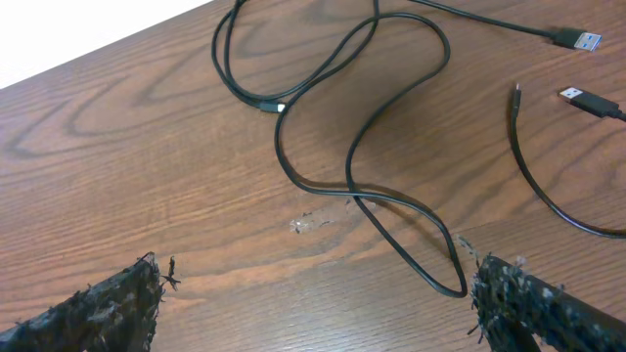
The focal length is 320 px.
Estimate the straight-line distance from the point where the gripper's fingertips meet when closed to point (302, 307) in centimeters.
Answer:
20.2

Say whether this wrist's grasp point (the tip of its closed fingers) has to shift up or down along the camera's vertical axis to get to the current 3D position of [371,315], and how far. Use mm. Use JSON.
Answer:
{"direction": "down", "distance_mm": 83}

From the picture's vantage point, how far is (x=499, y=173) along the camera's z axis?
0.272 meters

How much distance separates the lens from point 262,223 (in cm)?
30.8

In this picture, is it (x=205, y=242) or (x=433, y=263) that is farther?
(x=205, y=242)

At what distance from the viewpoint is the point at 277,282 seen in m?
0.290

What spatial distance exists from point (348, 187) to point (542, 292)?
0.757 feet

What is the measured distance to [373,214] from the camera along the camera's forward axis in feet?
0.941

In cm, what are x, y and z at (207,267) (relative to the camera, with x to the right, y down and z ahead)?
(-10.0, 9.1, 30.9)

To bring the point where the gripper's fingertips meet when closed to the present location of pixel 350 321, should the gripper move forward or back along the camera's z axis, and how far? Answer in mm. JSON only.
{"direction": "forward", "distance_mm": 173}

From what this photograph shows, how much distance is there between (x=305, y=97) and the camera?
1.097 ft

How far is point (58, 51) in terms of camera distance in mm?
412

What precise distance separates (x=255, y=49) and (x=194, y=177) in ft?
0.531

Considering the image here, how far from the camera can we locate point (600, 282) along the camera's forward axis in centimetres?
23.7

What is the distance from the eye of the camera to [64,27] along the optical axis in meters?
0.385

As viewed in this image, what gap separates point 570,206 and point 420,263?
128 mm

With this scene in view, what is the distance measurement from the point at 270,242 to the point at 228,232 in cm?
4.5

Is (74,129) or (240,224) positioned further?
(74,129)

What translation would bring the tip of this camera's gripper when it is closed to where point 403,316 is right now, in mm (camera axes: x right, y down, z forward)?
(77, 82, 165)

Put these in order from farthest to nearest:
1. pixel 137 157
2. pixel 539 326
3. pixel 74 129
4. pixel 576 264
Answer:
pixel 74 129 → pixel 137 157 → pixel 576 264 → pixel 539 326

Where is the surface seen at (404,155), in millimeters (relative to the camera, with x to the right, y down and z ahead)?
(88, -17, 295)

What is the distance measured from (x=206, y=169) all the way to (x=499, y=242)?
11.17 inches

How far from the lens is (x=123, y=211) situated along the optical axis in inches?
13.68

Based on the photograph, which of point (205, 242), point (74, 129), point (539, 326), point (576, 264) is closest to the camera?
point (539, 326)

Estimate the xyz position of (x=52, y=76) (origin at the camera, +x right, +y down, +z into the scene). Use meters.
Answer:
(-0.352, -0.134, 0.429)

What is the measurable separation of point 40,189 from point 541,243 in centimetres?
53.1

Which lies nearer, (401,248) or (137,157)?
(401,248)
